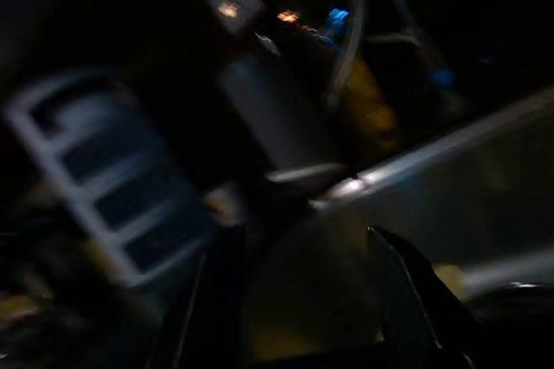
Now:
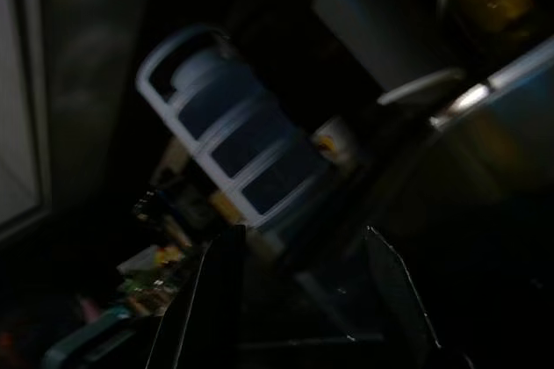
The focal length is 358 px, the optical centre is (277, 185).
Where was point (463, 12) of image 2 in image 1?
[348, 116]
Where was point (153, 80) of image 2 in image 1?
[35, 114]
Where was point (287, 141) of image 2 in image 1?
[180, 200]
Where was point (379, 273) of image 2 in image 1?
on the gripper
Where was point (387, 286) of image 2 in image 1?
on the gripper
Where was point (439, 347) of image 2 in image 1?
on the gripper
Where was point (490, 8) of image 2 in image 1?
[368, 118]
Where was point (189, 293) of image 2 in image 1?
on the gripper
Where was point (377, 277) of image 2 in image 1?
on the gripper
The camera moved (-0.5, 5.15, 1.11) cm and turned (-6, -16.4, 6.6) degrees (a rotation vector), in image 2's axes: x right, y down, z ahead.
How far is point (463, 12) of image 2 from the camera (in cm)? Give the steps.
In image 1: (348, 116)
Lens distortion: small
Without the rotation = (348, 116) rotated by (6, 16.4, -6.6) degrees = (456, 51)
Disparity in y = 51 - 12 = 39 px
Pixels from centre = 51 - 185 = -134 px
Depth = (focal length * move down - pixels from centre * move ahead) / disparity = (358 * 5.15 - (-134) * 1.11) / 39 = (1843.7 - (-148.74)) / 39 = 1992.44 / 39 = 51.1 cm
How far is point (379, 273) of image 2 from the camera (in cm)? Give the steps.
In image 1: it moves with the camera, so can't triangulate
Depth: about 9.9 cm
